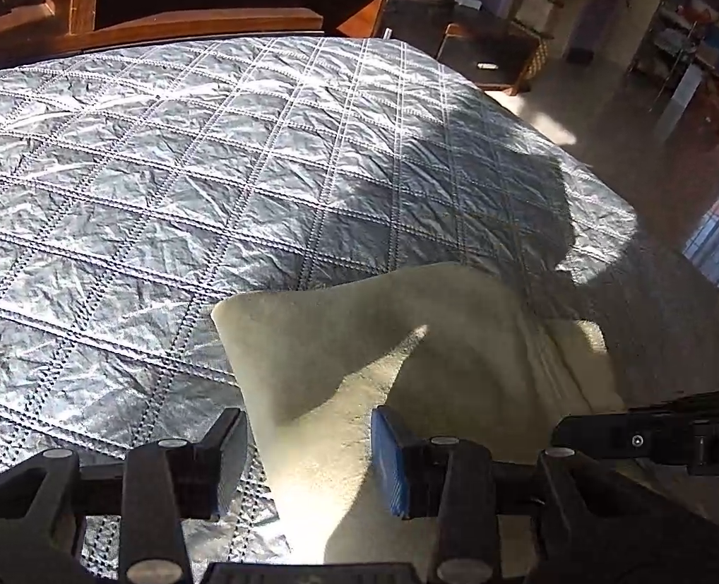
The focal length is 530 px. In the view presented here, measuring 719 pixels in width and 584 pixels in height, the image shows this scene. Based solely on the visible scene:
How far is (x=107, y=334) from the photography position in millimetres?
232

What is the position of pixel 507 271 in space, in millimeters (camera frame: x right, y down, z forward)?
(105, -14, 363)

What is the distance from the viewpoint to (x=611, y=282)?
405 millimetres

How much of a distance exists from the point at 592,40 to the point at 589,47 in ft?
0.19

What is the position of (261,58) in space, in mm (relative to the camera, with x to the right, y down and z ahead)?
(-95, -238, 493)

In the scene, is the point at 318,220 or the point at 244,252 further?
the point at 318,220

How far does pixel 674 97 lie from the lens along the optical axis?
3.67 meters

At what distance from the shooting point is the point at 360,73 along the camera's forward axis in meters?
0.55

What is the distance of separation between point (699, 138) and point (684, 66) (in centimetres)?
101.2

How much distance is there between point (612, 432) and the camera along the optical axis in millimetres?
193

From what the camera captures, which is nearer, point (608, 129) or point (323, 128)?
point (323, 128)

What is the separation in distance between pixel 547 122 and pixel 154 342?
1933 mm

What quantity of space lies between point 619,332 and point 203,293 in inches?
11.55

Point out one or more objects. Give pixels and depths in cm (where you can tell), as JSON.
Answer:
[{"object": "grey quilted bed", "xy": [99, 211], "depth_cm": 28.6}, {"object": "cream fleece garment", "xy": [417, 339]}]

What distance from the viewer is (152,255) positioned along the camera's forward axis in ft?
0.91

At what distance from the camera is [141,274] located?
26.6cm

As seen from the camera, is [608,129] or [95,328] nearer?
[95,328]

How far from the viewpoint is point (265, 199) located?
1.110 feet
